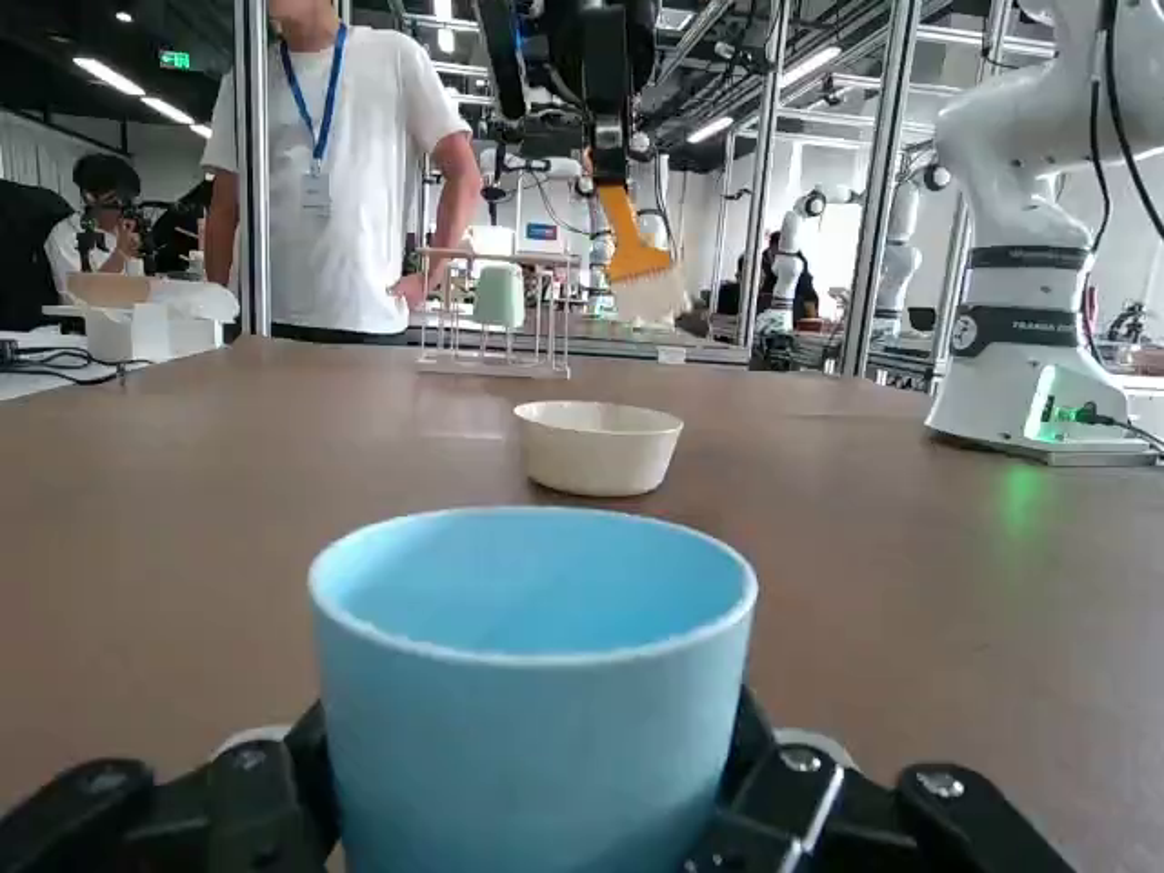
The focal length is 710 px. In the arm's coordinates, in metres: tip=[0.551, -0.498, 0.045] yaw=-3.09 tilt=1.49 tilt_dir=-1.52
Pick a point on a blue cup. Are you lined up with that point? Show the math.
Blue cup: at (531, 668)
Where the gripper would land if lowered vertically: (547, 675)
Gap right in the picture ≈ 0.001 m
Gap up in the picture ≈ -0.065 m
Picture right, in the arm's axes = (cos(yaw), sin(yaw)) = (cos(-3.09), sin(-3.09)) = (-0.999, -0.052)
Picture up, in the arm's axes = (-sin(yaw), cos(yaw)) = (0.052, -0.999)
Move = gap right · picture right + gap up · picture up = 0.001 · (-0.999, -0.052) + (-0.065) · (0.052, -0.999) = (-0.004, 0.065) m
Goal = tip + move = (0.551, -0.498) + (-0.004, 0.065) = (0.547, -0.433) m
Length of the move = √((-0.004)² + 0.065²) = 0.065 m
Lined up (within 0.02 m)? 0.065 ≥ 0.02, so no
